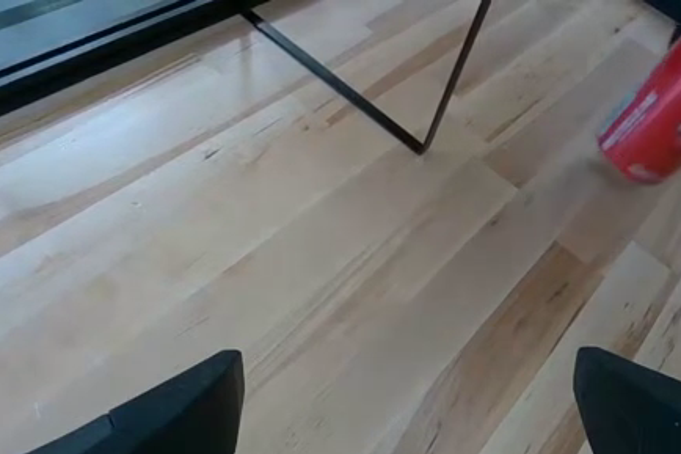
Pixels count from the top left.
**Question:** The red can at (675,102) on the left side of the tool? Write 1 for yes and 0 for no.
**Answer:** 0

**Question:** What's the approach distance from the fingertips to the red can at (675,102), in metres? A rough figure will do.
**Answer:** 0.26

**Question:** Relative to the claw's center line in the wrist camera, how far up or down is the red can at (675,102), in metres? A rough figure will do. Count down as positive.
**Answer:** -0.06

